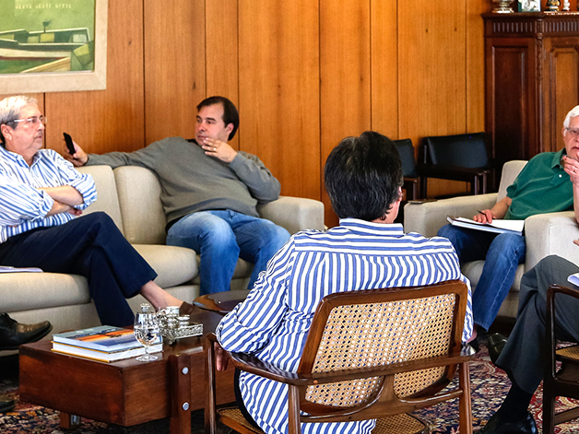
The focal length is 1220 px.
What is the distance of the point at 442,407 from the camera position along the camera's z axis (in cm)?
477

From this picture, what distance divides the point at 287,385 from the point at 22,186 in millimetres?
2849

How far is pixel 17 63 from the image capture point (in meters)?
6.15

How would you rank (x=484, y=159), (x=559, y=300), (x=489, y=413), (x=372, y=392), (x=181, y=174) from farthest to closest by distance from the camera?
(x=484, y=159), (x=181, y=174), (x=489, y=413), (x=559, y=300), (x=372, y=392)

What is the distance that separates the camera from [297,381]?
9.05ft

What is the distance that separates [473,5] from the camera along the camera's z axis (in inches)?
329

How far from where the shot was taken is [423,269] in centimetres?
294

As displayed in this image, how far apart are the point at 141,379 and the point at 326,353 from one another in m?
1.38

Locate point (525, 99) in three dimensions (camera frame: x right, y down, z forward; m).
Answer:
(1.60, -0.79, 8.27)

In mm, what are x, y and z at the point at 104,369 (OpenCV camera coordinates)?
(-618, 509, 4041)

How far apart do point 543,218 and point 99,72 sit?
245 cm

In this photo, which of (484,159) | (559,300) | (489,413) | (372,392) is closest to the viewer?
(372,392)

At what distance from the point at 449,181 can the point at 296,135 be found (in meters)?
1.38

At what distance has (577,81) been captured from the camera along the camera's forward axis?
8.49m

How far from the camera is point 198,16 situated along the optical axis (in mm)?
6865

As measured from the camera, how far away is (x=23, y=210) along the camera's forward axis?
543cm

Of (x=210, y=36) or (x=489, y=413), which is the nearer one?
(x=489, y=413)

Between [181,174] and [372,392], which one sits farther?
[181,174]

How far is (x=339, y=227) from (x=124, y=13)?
154 inches

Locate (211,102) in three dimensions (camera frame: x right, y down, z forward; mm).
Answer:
(-405, -593, 6313)

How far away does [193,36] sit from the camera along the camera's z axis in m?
6.85

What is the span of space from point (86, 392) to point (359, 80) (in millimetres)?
4053

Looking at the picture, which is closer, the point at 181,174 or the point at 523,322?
the point at 523,322
